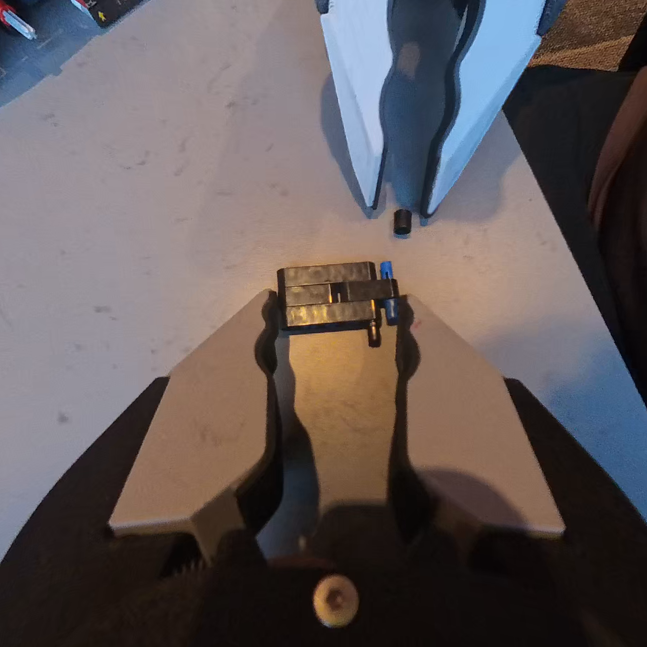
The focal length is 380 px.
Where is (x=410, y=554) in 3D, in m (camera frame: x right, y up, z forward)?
(0.031, -0.081, 0.130)

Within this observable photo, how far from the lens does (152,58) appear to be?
18.9 centimetres

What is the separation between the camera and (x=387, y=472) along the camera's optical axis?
138 millimetres

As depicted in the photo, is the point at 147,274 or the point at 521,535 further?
the point at 147,274

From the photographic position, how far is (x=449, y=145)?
5.37 inches

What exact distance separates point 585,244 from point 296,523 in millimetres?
244

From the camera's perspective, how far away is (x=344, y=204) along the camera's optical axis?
6.56 inches

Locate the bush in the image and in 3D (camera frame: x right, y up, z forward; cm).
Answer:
[401, 222], at (3.2, 4.1, 15.7)

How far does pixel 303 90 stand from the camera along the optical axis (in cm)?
18.2

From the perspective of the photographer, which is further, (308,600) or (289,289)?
(289,289)

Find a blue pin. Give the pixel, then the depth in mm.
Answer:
(386, 272), 154 mm

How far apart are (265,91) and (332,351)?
12.7cm

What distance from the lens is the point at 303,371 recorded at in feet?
0.487

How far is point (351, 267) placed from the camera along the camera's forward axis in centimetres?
15.3

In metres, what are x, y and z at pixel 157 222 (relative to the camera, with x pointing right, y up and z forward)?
(-0.070, 0.043, 0.167)

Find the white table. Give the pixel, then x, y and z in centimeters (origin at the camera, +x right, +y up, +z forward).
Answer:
(130,272), at (-7.8, 2.1, 16.1)

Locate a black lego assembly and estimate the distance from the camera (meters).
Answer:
[328,296], 0.149 meters

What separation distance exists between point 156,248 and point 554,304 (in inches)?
6.51

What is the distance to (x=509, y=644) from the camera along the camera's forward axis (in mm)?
44

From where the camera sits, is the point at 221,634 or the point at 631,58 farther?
the point at 631,58

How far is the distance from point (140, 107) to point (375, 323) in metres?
0.147
